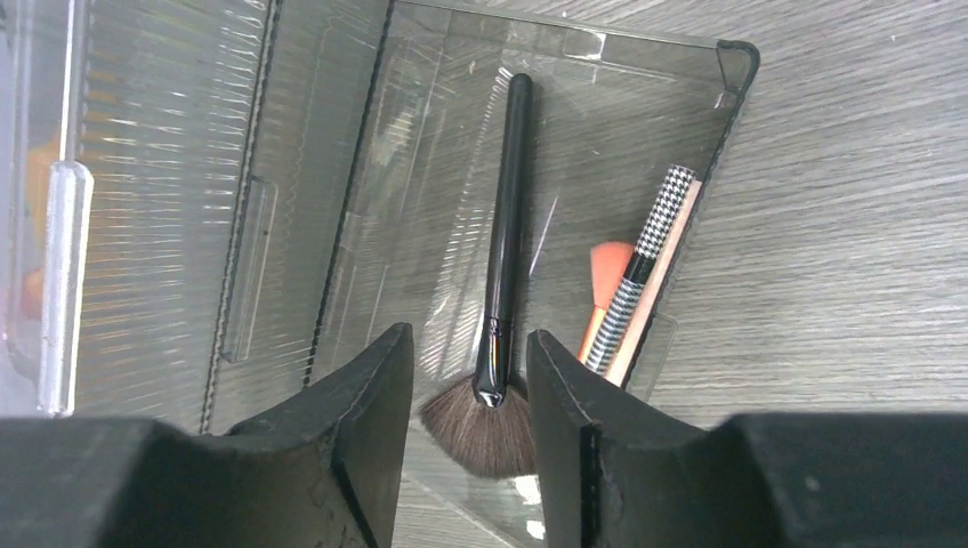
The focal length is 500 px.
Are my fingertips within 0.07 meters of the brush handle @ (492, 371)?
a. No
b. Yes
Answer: a.
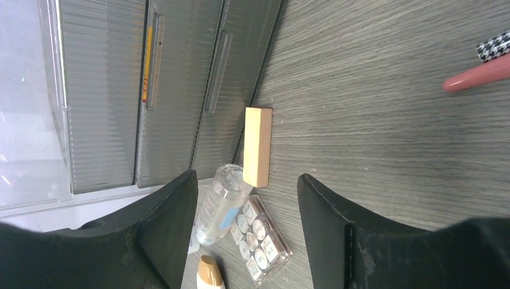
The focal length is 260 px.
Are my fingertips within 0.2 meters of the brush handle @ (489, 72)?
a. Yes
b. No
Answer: a.
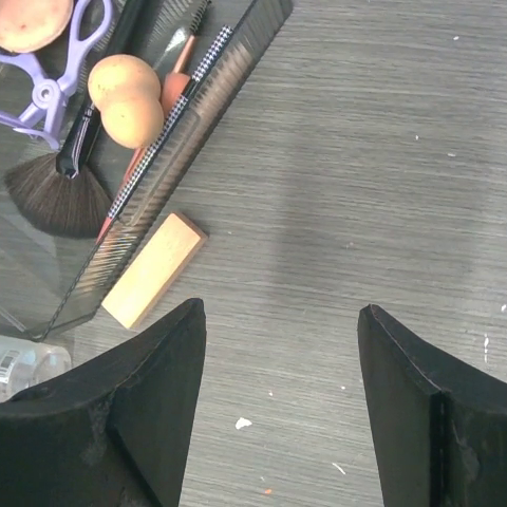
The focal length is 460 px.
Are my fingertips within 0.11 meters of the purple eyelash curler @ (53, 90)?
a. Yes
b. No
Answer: b.
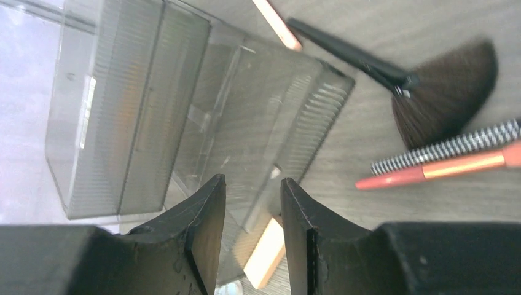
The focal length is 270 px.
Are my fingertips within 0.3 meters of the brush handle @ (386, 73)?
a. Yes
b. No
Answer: a.
